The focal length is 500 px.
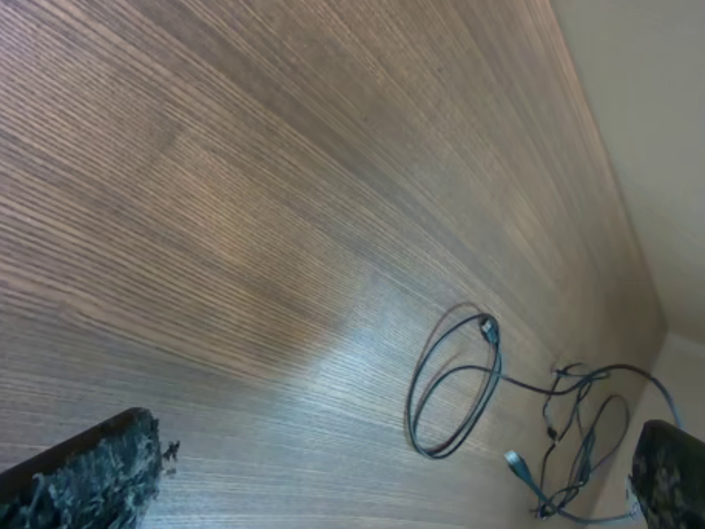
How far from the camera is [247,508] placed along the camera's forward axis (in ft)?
1.098

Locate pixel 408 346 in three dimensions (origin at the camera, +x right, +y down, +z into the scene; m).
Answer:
(0.046, 0.066, 0.404)

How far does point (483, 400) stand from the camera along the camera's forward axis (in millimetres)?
519

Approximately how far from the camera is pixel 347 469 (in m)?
0.394

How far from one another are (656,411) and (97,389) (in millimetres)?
1097

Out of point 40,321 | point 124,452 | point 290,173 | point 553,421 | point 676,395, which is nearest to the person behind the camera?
point 124,452

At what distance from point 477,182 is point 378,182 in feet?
0.376

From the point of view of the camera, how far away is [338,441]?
0.378m

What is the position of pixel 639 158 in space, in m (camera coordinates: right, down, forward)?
(0.330, -0.123, 0.543)

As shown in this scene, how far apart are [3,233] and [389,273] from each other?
0.228 m

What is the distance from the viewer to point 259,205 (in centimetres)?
28.0

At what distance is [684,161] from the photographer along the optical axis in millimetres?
503

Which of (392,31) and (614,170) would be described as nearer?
(392,31)

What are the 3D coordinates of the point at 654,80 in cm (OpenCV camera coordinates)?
(27.7, -16.9, 42.9)

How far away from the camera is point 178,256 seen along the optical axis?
25.8 centimetres

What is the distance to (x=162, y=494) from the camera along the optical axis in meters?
0.288

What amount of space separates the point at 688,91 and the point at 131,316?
0.476 metres

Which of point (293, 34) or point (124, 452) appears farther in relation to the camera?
point (293, 34)

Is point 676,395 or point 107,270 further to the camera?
point 676,395

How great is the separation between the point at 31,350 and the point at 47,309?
1.9cm

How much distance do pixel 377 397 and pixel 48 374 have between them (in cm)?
23.0

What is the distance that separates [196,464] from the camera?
0.299 meters

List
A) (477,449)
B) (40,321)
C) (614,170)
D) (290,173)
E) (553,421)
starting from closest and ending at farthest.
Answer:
1. (40,321)
2. (290,173)
3. (477,449)
4. (614,170)
5. (553,421)
